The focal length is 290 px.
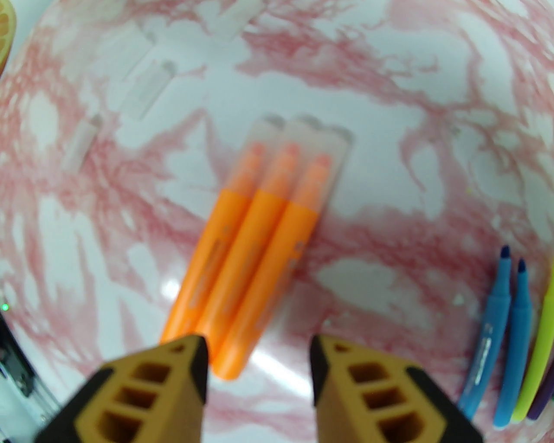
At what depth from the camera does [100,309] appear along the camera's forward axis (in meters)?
0.158

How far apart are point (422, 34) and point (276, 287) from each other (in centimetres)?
16.5

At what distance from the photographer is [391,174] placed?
12.6 centimetres

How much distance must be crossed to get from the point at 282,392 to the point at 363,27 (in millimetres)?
208

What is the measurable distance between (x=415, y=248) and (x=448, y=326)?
0.048 m

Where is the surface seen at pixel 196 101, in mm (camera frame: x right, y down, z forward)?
(-35, -60, 152)

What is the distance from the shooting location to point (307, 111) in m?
0.137

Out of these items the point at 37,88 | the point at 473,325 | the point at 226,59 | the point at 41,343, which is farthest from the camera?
the point at 37,88

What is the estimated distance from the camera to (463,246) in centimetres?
11.5

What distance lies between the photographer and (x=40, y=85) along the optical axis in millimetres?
198

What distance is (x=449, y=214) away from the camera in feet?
0.386

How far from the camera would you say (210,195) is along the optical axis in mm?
145

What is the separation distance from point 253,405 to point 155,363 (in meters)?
0.096

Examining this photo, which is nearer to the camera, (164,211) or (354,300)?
(354,300)

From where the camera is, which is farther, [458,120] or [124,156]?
[124,156]

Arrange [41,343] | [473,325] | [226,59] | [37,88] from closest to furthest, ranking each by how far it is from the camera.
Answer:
1. [473,325]
2. [226,59]
3. [41,343]
4. [37,88]

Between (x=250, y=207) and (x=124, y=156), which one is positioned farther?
(x=124, y=156)

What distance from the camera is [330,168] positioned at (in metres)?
0.130

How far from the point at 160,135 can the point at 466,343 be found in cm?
20.8

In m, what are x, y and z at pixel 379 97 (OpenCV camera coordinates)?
(0.061, -0.057, 0.130)

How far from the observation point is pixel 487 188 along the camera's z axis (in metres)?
0.113

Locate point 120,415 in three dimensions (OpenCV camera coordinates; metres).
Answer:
(-0.031, 0.045, 0.044)

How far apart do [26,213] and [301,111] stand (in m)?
0.234
